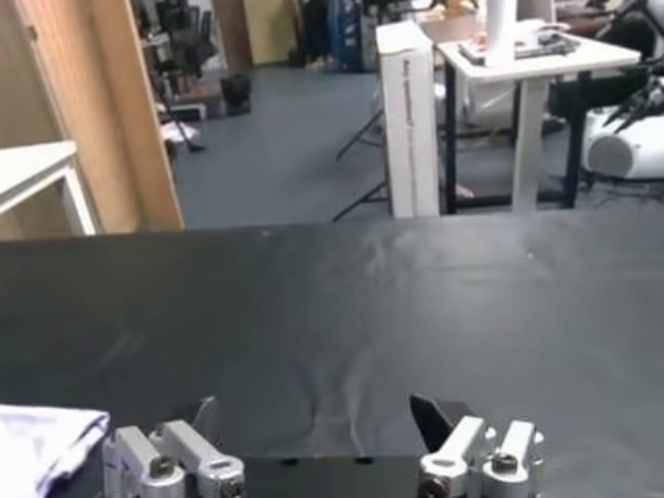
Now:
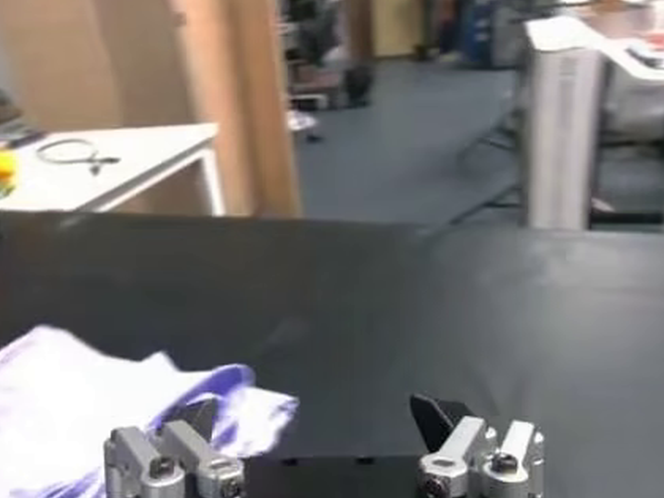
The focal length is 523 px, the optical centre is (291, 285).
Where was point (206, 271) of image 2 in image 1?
[49, 294]
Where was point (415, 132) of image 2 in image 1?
[294, 135]
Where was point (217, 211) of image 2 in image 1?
[87, 230]
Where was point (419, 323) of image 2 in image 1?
[257, 321]
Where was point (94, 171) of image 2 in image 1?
out of view
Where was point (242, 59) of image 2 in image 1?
[106, 72]
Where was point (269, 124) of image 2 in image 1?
[144, 137]
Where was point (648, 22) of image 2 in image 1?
[478, 25]
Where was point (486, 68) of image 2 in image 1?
[356, 72]
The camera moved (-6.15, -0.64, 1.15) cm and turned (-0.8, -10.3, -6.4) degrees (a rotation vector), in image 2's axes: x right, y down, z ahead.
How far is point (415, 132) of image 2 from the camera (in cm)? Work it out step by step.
Same point in image 1: (294, 135)
Lens distortion: small
With the camera's turn undone = (294, 135) rotated by (0.8, 10.3, 6.4) degrees = (407, 131)
Shift in x = 407 - 415 = -8 px, too small to triangulate
Estimated depth ≈ 397.5 cm
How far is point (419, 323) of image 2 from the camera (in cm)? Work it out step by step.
Same point in image 1: (257, 321)
Lens distortion: small
With the camera's turn undone = (257, 321) rotated by (0.8, 10.3, 6.4) degrees = (348, 315)
Shift in x = 348 - 419 = -71 px
Pixels from centre = 348 - 291 = 57 px
Depth = (focal length · move right - pixels from centre · move ahead) / shift = (523 · (-6.15) - 57 · 1.15) / (-71) = (-3216.45 - 65.55) / (-71) = -3282 / (-71) = 46.2 cm
